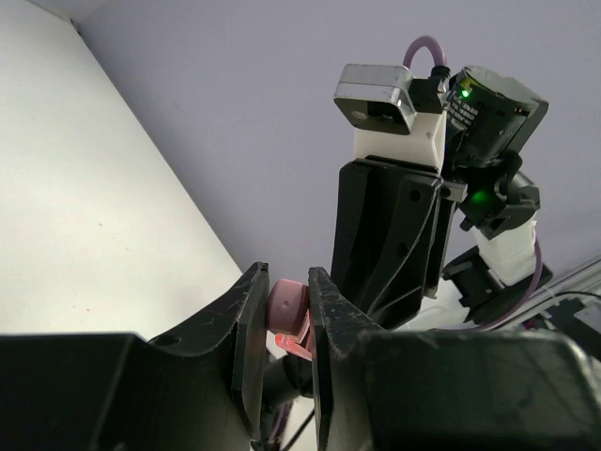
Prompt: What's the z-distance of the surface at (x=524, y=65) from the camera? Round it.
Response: 28 inches

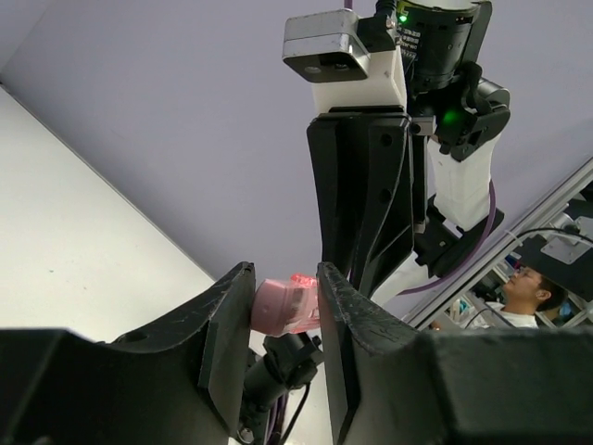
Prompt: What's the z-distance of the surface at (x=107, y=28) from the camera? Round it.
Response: 29 inches

